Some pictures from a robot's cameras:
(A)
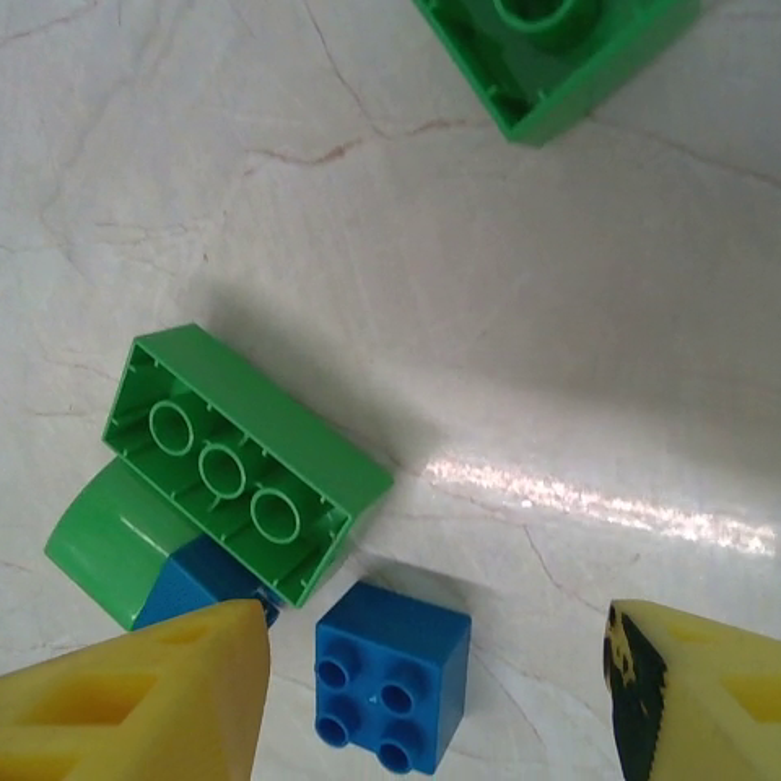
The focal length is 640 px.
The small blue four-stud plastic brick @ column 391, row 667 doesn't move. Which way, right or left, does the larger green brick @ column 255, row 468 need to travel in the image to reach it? right
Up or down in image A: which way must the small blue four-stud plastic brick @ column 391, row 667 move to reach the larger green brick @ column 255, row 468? up
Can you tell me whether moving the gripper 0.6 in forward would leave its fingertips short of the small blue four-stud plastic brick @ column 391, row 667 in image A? yep
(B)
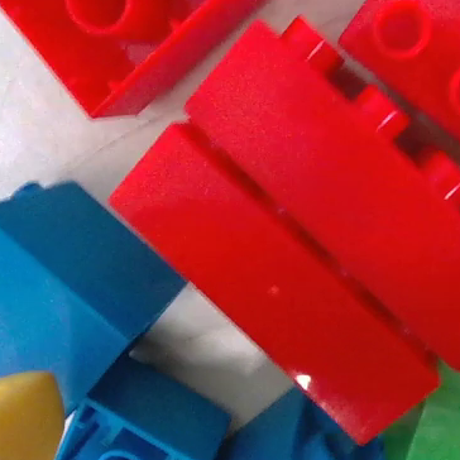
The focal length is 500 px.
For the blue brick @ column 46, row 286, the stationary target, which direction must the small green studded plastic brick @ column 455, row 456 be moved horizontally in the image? left
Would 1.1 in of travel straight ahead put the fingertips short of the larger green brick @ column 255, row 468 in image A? yep
